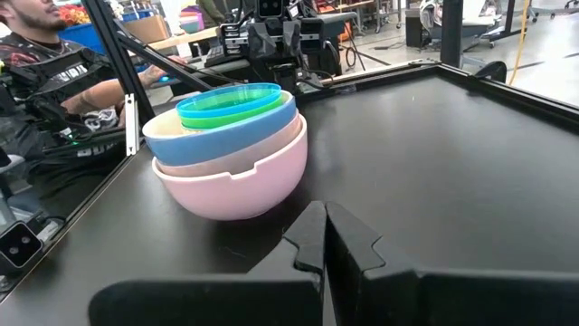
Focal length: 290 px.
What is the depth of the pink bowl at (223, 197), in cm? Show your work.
Real span ≈ 15.2 cm
Edge pixels: (173, 197), (306, 157)
Span in the image = √((306 - 173)² + (197 - 157)²) = 139 px
Distance from the camera = focal length × real span / span in the image = 290 × 15.2 / 139 = 31.7 cm
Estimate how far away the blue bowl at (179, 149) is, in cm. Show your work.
Real span ≈ 14.4 cm
Edge pixels: (146, 142), (291, 119)
Span in the image = √((291 - 146)² + (142 - 119)²) = 147 px
Distance from the camera = focal length × real span / span in the image = 290 × 14.4 / 147 = 28.4 cm
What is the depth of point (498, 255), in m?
0.257
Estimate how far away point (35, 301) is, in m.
0.313
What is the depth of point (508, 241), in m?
0.268
